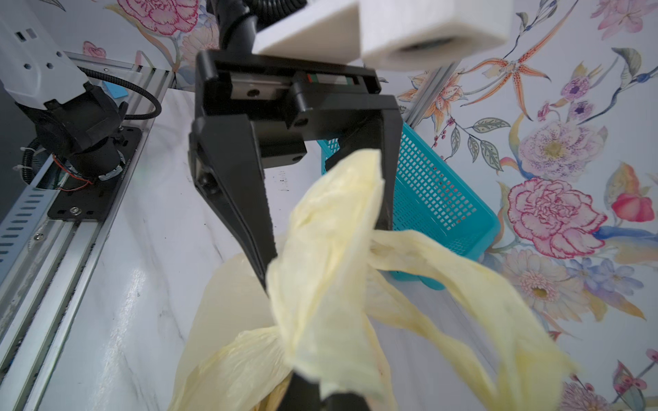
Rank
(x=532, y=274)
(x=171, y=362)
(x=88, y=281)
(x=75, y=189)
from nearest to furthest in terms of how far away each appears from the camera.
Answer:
(x=171, y=362) → (x=88, y=281) → (x=75, y=189) → (x=532, y=274)

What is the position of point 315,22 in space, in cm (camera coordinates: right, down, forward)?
(-0.2, -5.6, 8.0)

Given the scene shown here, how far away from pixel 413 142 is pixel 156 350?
60.8cm

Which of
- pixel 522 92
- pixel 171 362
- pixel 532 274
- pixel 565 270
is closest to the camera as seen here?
pixel 171 362

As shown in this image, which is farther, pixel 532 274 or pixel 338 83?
pixel 532 274

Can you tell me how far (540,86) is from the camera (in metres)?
0.469

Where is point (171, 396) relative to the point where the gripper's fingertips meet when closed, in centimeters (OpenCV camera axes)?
(-18.4, 17.8, 18.7)

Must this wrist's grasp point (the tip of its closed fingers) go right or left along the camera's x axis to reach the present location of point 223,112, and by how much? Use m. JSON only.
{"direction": "left", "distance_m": 0.044}

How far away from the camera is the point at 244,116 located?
3.72 inches

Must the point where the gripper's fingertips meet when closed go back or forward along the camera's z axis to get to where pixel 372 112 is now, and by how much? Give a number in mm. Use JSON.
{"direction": "forward", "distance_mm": 37}

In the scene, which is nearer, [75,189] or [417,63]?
[417,63]

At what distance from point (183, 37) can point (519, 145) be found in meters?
0.810

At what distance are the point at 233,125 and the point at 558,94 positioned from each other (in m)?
0.622

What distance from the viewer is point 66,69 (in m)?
0.281

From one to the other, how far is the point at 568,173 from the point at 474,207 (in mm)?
156

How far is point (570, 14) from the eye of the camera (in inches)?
16.92

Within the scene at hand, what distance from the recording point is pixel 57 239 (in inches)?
13.32

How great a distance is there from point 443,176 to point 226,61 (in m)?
0.546

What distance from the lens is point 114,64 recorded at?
57.4 cm

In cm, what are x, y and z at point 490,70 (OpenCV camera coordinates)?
(42.1, -29.4, 57.0)

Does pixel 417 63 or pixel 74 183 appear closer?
pixel 417 63

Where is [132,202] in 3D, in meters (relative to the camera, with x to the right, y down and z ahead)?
(-0.327, 0.009, 0.398)

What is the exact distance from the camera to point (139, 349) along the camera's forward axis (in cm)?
29.7

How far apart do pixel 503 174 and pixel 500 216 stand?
0.090m

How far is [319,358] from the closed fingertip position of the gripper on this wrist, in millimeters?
28

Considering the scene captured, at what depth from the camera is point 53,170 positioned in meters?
0.384

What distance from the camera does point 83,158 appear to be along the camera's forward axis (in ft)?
1.167
